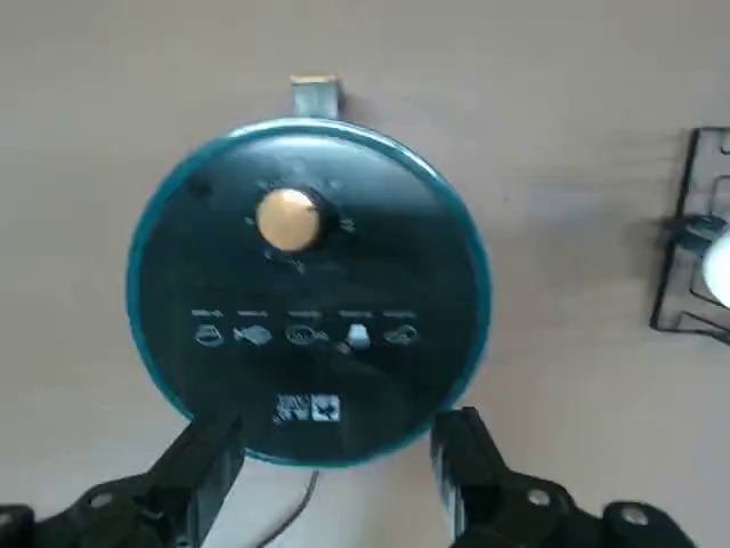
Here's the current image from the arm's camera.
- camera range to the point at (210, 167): 232 mm
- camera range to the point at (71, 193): 502 mm
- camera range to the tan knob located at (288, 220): 218 mm
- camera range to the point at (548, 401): 547 mm
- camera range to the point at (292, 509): 596 mm
